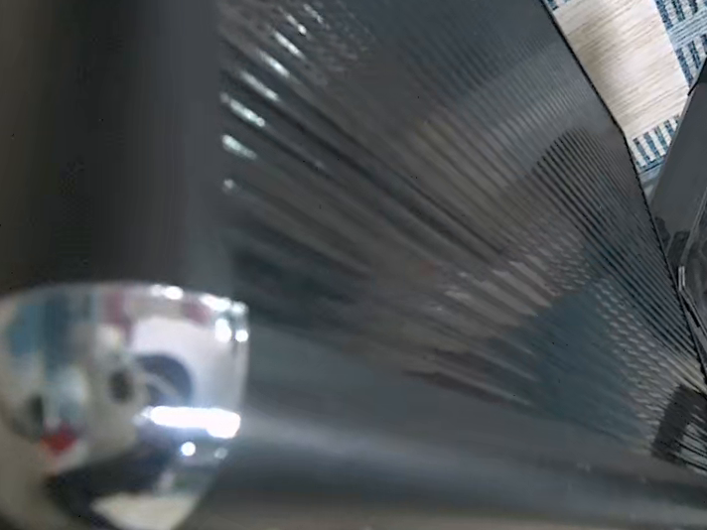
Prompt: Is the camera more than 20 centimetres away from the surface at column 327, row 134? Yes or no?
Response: No

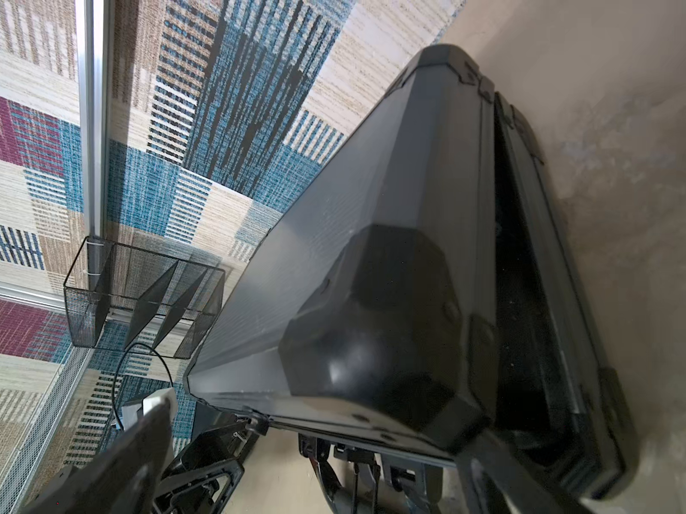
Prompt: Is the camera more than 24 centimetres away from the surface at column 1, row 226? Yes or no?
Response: Yes

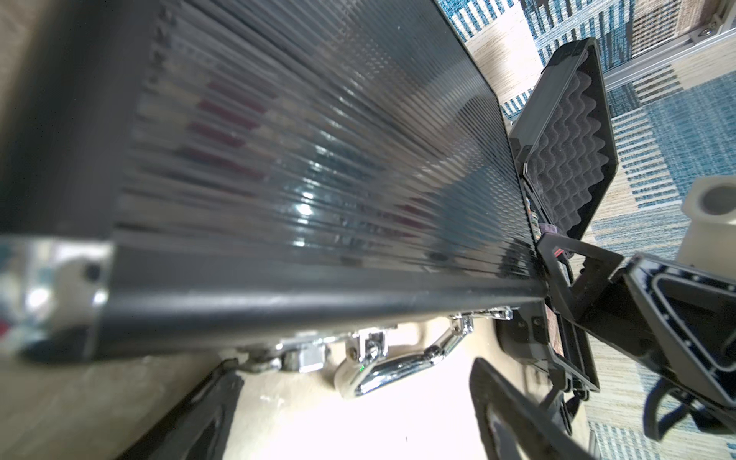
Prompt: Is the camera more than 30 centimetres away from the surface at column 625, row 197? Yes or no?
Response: Yes

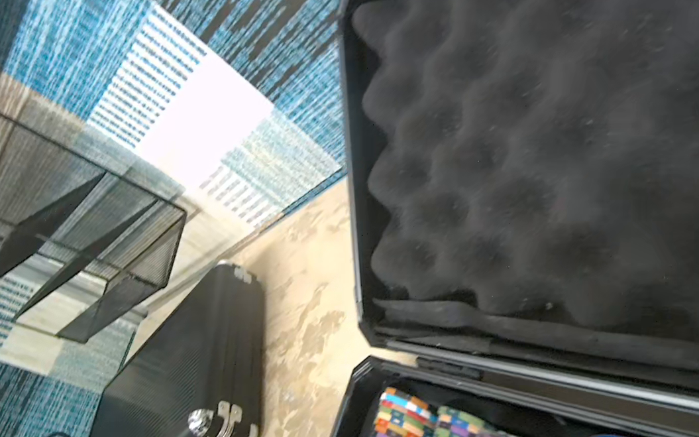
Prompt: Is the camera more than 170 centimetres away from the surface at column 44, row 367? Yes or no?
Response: No

